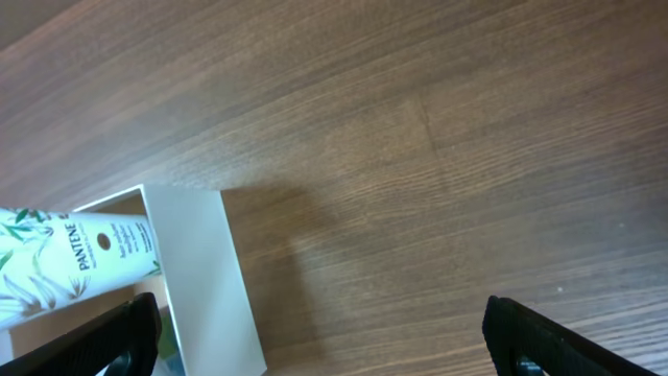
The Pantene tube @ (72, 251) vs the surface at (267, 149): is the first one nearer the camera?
Yes.

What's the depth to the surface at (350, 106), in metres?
Approximately 0.322 metres.

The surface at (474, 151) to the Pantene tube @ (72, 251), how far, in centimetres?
Approximately 30.3 centimetres.

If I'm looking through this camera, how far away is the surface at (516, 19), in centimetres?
Approximately 28.9 centimetres.

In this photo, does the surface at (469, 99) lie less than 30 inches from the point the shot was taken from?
Yes.

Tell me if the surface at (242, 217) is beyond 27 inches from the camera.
No.

